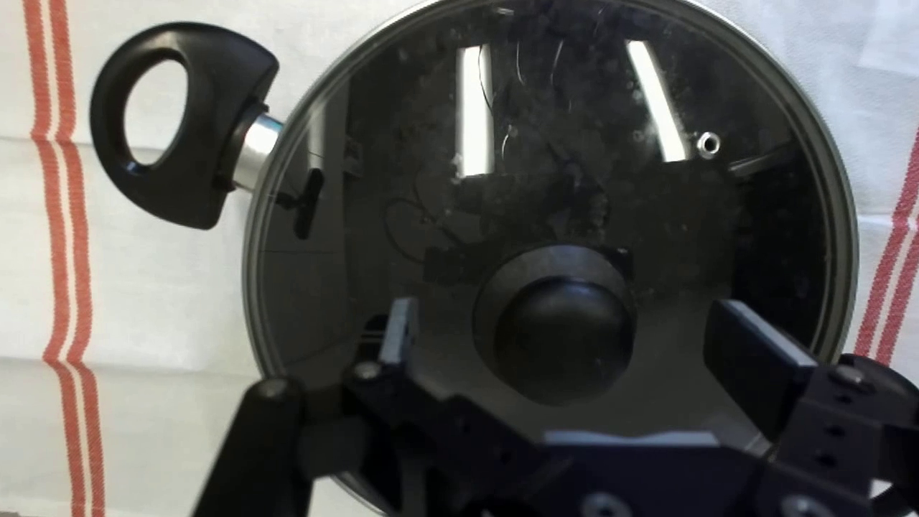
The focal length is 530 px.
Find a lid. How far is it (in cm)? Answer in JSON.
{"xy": [556, 169], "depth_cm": 19.1}
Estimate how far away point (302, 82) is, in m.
0.300
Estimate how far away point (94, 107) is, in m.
0.201
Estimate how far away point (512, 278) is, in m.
0.190
